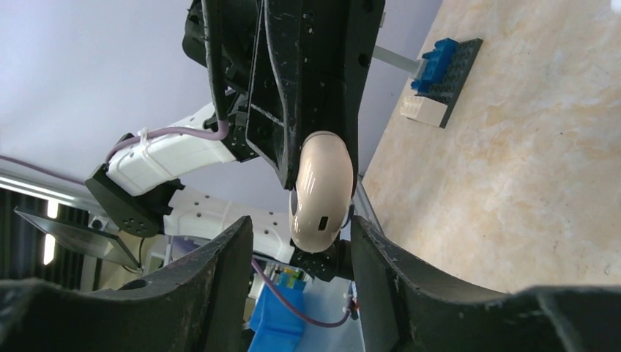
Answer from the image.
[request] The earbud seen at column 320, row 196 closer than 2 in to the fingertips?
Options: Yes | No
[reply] Yes
